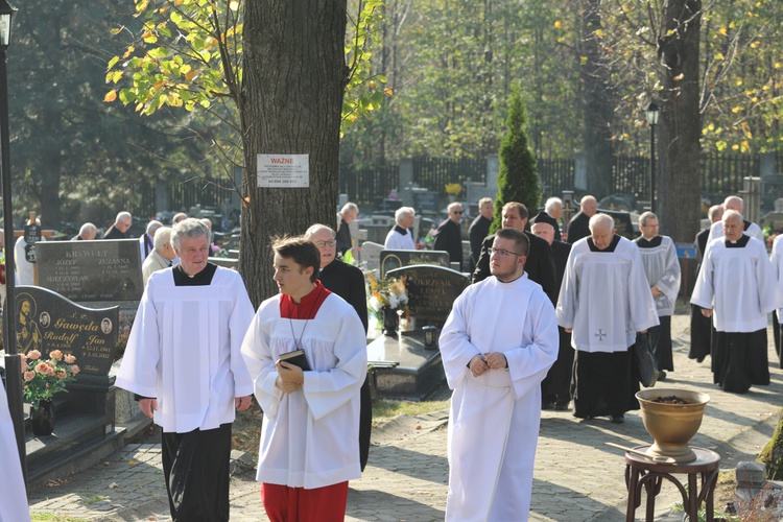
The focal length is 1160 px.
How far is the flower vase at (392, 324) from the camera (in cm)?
1369.5
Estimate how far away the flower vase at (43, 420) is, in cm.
868.8
